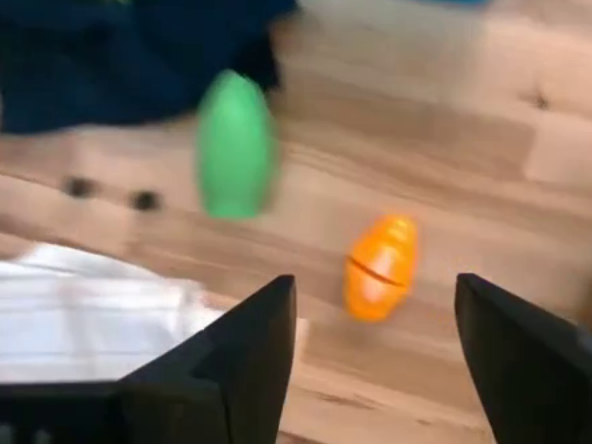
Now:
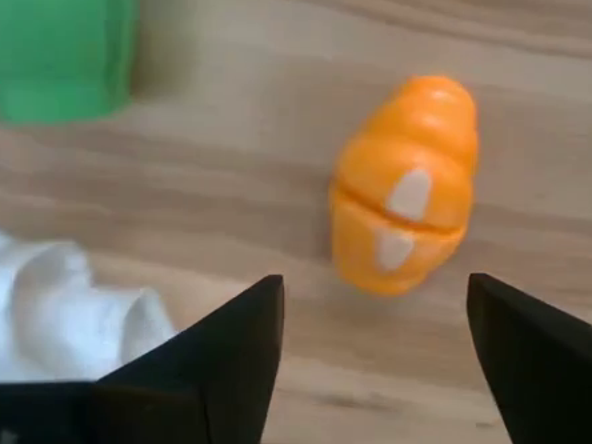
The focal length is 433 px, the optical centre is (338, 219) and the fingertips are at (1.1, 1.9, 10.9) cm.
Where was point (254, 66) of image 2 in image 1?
[313, 202]
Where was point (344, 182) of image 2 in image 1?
[352, 256]
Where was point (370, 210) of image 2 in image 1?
[364, 270]
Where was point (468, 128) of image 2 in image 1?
[411, 238]
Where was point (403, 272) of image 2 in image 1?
[378, 305]
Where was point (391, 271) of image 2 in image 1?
[372, 303]
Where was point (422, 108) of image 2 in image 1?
[386, 227]
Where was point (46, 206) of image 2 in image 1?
[190, 261]
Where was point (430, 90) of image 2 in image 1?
[390, 220]
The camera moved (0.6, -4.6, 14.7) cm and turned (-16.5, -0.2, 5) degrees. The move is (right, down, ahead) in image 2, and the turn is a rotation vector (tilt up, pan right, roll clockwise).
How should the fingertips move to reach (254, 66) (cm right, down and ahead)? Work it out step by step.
Match in image 1: (313, 202)
Lens distortion: small
With the camera's turn undone = (313, 202) rotated by (16.5, 0.2, -5) degrees = (306, 75)
Shift in x = 306 − 254 = 52 px
Pixels from centre = 306 − 338 = -32 px
Depth = (focal length × move right − pixels from centre × move ahead) / shift = (433 × 0.6 − (-32) × 14.7) / 52 = (259.8 − (-470.4)) / 52 = 730.2 / 52 = 14.0 cm
Right of the camera = (x − centre x) × depth / focal length = (254 − 338) × 14.0 / 433 = -2.7 cm
Down from the camera = (y − centre y) × depth / focal length = (66 − 219) × 14.0 / 433 = -4.9 cm
Offset = (right, down, depth) − fingertips = (-2.7, -4.9, 14.0) − (1.1, 1.9, 10.9) = (-3.8, -6.8, 3.1) cm
Would the fingertips close on that exact spot? no
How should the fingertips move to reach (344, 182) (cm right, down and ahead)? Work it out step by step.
Match in image 1: (352, 256)
Lens distortion: small
With the camera's turn undone = (352, 256) rotated by (16.5, 0.2, -5) degrees = (351, 129)
Shift in y = 129 − 182 = -53 px
Pixels from centre = 129 − 219 = -90 px
Depth = (focal length × move down − pixels from centre × move ahead) / shift = (433 × (-4.6) − (-90) × 14.7) / (-53) = (-1991.8 − (-1323)) / (-53) = -668.8 / (-53) = 12.6 cm
Right of the camera = (x − centre x) × depth / focal length = (344 − 338) × 12.6 / 433 = 0.2 cm
Down from the camera = (y − centre y) × depth / focal length = (182 − 219) × 12.6 / 433 = -1.1 cm
Offset = (right, down, depth) − fingertips = (0.2, -1.1, 12.6) − (1.1, 1.9, 10.9) = (-0.9, -3.0, 1.7) cm
Would the fingertips close on that exact spot? no
